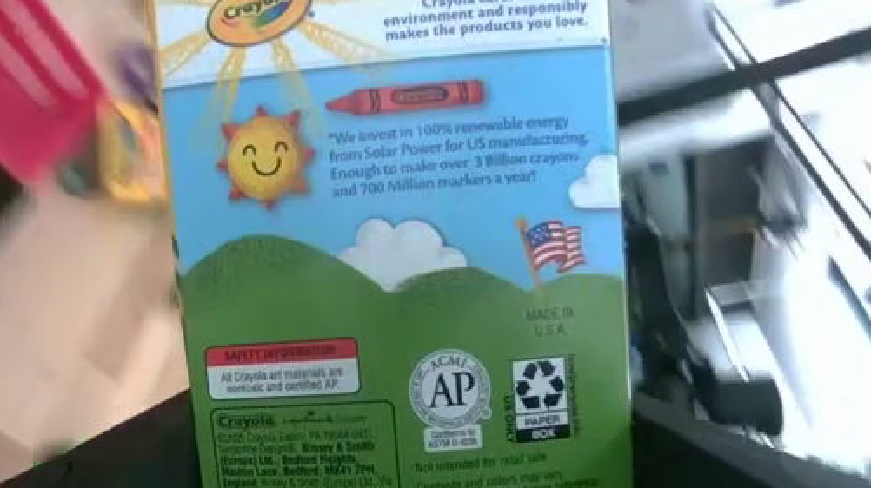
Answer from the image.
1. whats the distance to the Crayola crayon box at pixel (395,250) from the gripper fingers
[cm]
roughly 3.6 cm
